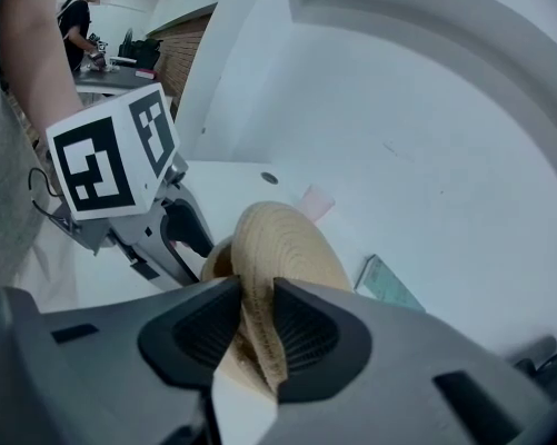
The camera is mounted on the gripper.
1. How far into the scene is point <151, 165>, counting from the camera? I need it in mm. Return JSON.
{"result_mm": 84}
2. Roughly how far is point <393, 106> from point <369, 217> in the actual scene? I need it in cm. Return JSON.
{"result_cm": 32.4}
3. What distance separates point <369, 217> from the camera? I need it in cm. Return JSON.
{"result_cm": 48.2}
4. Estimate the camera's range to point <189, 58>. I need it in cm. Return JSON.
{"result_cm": 89.2}
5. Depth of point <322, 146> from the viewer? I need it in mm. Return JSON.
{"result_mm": 511}
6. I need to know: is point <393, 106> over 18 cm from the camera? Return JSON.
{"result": true}
